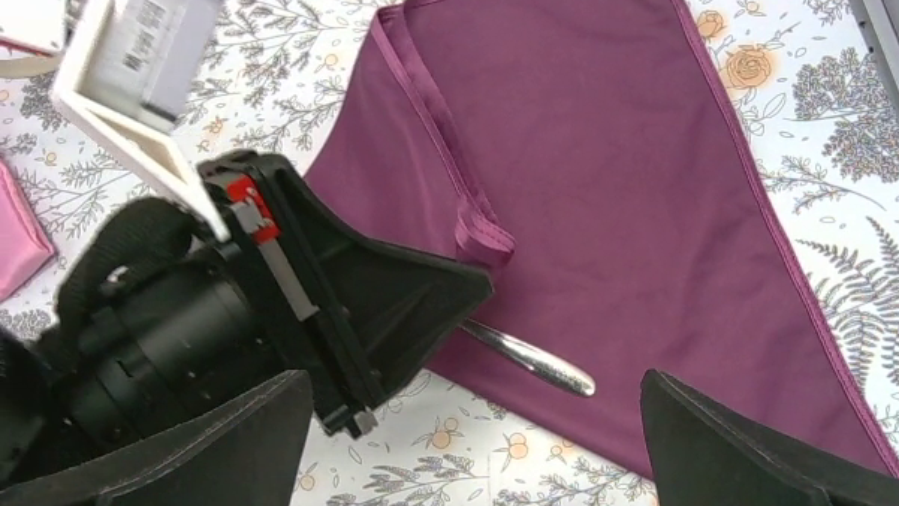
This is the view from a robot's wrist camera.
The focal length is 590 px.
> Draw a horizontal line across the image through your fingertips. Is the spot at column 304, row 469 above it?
no
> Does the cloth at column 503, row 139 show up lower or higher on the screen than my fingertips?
higher
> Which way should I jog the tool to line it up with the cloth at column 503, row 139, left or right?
right
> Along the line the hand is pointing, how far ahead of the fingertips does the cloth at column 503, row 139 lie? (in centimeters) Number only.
25.2
